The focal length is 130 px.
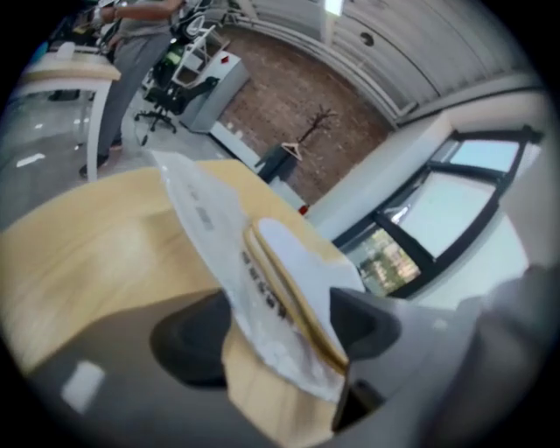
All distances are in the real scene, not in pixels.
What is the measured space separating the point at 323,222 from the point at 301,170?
1.326 m

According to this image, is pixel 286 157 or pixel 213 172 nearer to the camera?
pixel 213 172

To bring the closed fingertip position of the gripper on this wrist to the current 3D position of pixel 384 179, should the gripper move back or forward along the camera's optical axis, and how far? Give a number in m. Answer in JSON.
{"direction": "forward", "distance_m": 0.982}

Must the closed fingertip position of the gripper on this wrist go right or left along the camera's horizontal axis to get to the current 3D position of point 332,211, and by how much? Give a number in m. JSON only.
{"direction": "right", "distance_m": 0.583}

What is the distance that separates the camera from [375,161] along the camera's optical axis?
146.0 centimetres

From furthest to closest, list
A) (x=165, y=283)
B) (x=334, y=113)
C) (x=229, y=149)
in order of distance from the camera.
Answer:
(x=229, y=149), (x=334, y=113), (x=165, y=283)

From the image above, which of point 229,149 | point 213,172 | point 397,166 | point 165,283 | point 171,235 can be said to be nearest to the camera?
point 165,283

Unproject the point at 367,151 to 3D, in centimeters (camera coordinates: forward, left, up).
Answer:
(191.9, -154.1, 130.5)

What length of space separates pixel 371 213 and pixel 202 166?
1.522m

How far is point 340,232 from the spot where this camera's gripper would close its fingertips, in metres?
1.456

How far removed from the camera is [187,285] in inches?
3.92

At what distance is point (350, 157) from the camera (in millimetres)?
2032

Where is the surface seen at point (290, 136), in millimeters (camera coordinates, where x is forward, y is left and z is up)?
(2113, -185, 1591)

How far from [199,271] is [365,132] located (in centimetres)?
284.1

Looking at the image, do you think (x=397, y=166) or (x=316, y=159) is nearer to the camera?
(x=397, y=166)

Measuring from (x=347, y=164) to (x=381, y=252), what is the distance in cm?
168.6

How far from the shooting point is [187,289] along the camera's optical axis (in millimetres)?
97

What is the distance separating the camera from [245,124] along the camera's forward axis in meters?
2.149

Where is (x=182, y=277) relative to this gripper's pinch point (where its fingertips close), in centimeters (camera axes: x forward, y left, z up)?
(-0.9, 9.9, 0.4)

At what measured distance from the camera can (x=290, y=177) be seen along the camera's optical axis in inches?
93.76

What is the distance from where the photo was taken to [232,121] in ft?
7.041

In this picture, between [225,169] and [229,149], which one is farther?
[229,149]

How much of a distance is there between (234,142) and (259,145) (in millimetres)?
560

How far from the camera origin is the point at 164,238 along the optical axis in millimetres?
110

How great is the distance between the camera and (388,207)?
3.733 feet

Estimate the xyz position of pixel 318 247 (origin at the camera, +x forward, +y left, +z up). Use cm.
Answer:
(36.9, -10.8, -6.6)

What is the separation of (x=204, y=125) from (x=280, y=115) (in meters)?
1.491
